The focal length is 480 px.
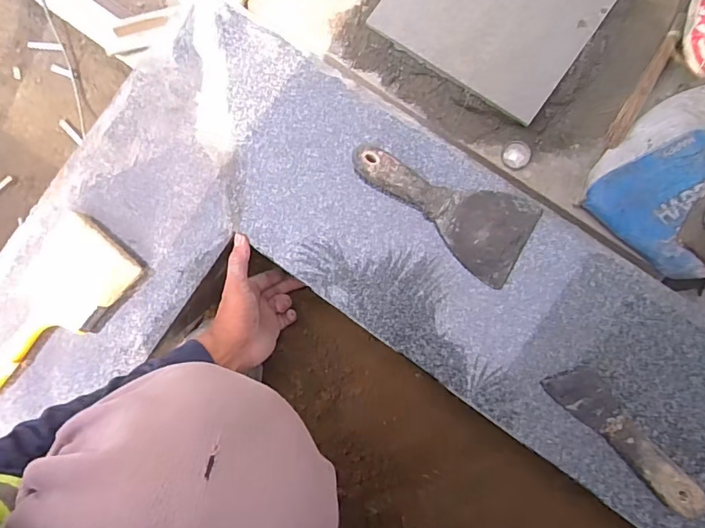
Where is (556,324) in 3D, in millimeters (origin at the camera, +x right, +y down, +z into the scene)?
(207, 62, 483)

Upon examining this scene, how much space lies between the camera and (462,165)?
50.9cm

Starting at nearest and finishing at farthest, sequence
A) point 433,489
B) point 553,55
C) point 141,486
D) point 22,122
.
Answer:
point 141,486 < point 433,489 < point 553,55 < point 22,122

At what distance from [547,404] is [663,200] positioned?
1320 mm

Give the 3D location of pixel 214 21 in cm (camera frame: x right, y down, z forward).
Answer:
(-15.9, -27.9, 55.0)

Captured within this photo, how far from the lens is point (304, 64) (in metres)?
0.536

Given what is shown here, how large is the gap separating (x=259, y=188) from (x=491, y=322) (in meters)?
0.287

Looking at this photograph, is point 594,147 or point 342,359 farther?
point 594,147

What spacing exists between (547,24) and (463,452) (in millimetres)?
1447

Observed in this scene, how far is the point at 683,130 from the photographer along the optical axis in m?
1.517

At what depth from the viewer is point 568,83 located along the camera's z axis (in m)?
1.516

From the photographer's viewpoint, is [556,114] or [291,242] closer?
[291,242]

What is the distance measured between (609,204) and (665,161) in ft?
0.731

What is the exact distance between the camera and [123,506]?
168 mm

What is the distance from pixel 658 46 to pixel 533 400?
161.5cm

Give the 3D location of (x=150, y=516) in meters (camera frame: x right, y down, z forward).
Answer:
(-0.071, 0.088, 0.166)

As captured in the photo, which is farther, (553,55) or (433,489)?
(553,55)

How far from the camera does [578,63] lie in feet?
4.964

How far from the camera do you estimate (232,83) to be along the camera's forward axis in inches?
21.34

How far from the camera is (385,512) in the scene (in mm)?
555

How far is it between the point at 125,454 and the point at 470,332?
1.224 feet

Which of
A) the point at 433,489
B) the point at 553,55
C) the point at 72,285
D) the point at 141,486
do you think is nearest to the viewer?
the point at 141,486

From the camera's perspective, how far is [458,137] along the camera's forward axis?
1582 mm
